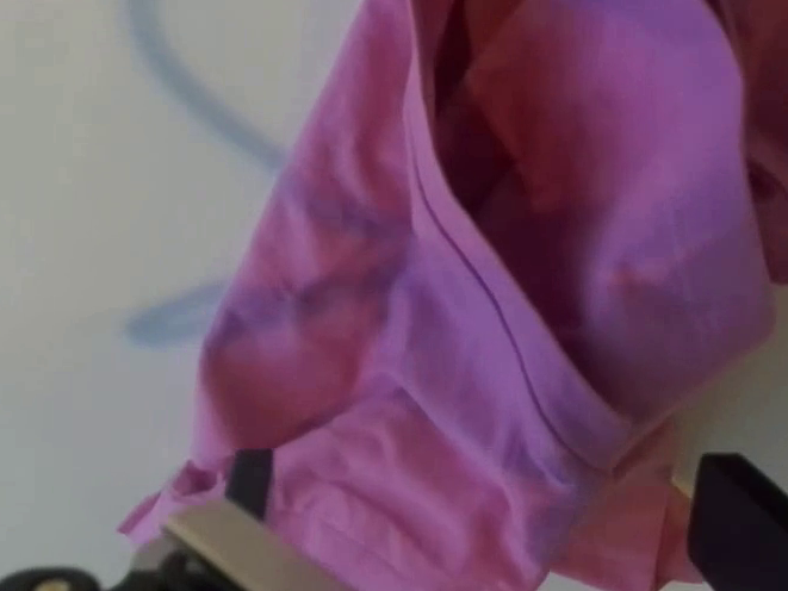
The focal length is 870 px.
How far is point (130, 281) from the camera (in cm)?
27.0
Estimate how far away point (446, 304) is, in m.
0.223
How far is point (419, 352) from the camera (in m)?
0.235
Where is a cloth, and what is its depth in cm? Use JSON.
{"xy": [370, 328], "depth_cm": 25.0}
